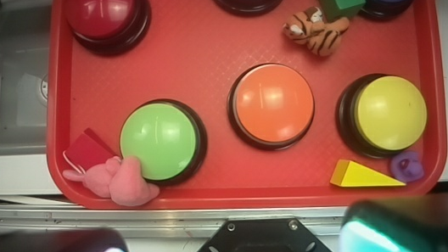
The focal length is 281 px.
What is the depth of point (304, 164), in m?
0.294
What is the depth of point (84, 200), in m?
0.286
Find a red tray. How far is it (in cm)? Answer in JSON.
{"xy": [194, 48], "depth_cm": 29.6}
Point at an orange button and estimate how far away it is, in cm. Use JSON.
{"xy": [272, 104], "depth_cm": 26.8}
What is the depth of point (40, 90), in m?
0.308
